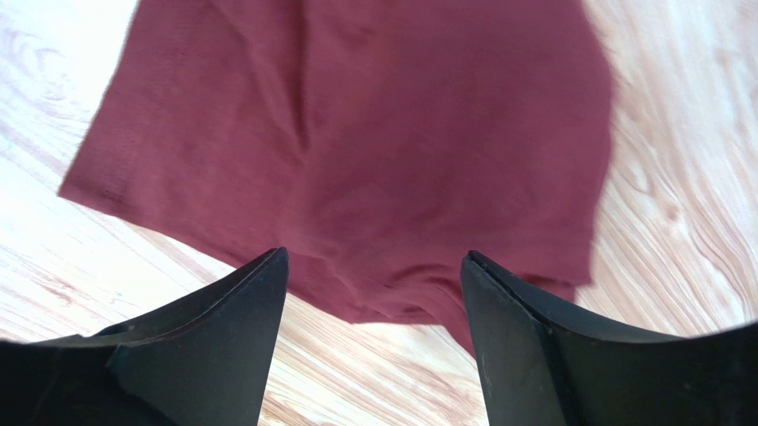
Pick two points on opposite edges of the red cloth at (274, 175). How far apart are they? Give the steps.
Physical size ≈ 30.4 cm
Edges: (67, 175), (604, 175)
Size in the image = 604 − 67 = 537 px
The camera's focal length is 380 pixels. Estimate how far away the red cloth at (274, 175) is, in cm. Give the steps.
Depth = focal length × physical size / size in the image = 380 × 30.4 / 537 = 21.5 cm
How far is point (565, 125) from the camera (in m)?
0.217
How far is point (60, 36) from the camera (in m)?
0.171
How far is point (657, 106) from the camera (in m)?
0.223
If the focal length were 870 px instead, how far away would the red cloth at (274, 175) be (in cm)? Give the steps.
Depth = focal length × physical size / size in the image = 870 × 30.4 / 537 = 49.3 cm
